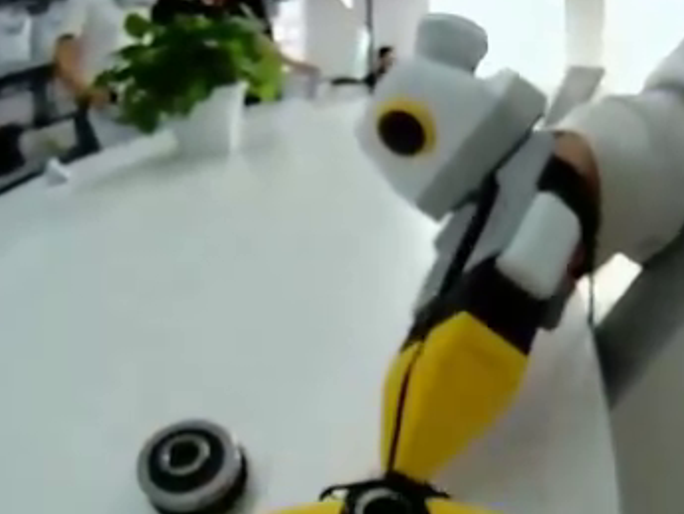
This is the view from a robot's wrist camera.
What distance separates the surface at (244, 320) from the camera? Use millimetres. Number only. 249
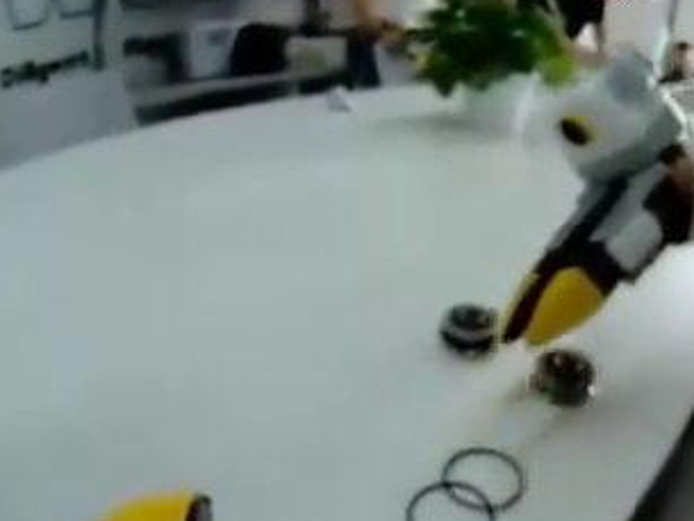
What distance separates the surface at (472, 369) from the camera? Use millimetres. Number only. 312
